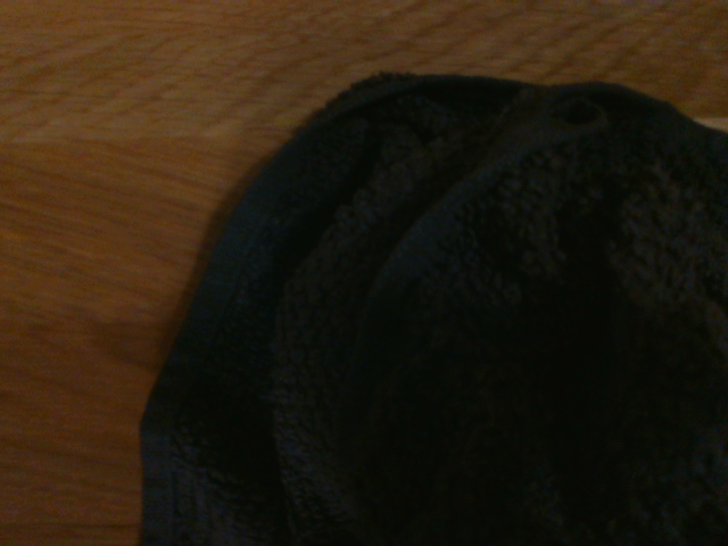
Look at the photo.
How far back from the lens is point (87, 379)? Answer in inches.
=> 7.3 inches
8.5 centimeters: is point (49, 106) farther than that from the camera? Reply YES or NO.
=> YES
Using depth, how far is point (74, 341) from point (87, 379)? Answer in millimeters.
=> 11 millimeters
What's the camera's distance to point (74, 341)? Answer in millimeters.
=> 187 millimeters
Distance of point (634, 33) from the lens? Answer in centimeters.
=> 19.0 centimeters
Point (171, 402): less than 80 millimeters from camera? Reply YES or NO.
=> NO
